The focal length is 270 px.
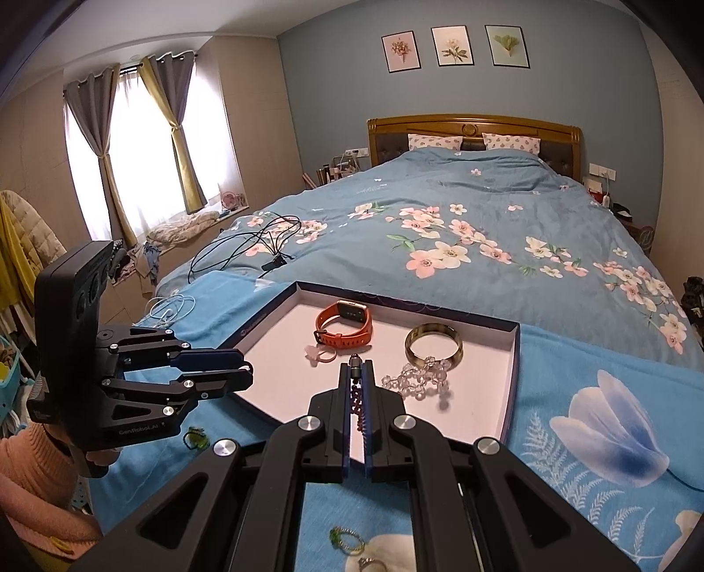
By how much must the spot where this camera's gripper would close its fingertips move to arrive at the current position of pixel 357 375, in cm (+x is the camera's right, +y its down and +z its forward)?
(0.0, -0.6, -1.7)

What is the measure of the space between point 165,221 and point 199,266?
1718 mm

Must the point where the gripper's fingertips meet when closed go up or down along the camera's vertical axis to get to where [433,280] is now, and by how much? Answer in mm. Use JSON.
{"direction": "up", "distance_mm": 83}

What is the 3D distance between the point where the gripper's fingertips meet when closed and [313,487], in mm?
121

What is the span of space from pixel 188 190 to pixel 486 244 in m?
2.518

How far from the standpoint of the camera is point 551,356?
8.95 inches

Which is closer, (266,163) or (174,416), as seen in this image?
(174,416)

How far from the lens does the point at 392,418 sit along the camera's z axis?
0.085 meters

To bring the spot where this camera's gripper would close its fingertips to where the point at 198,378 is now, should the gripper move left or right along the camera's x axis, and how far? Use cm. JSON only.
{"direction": "left", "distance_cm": 10.7}

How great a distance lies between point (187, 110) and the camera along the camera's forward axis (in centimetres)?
168.9

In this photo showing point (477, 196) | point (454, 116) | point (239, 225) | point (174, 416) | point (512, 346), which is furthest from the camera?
point (454, 116)

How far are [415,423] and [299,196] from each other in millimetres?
1385

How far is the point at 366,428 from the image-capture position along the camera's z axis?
79mm

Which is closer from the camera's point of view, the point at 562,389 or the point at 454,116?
the point at 562,389

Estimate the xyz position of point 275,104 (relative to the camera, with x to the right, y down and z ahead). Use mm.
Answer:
(-815, -2082, 2167)

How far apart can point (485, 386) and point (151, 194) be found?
270.1 cm

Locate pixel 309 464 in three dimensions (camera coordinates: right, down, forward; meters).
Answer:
(-0.013, 0.045, 0.067)

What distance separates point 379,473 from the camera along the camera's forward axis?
6.8 cm

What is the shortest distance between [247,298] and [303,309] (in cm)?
10.4

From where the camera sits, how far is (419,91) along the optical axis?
1.670 meters

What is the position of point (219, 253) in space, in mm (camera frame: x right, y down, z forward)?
(-493, -189, 896)

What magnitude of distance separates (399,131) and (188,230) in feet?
6.354

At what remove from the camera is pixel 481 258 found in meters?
0.543

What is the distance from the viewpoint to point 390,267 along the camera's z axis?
1.765 feet

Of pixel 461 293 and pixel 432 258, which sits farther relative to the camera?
pixel 432 258

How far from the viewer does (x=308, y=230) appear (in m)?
0.961

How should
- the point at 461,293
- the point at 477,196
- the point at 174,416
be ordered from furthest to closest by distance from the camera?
1. the point at 477,196
2. the point at 461,293
3. the point at 174,416
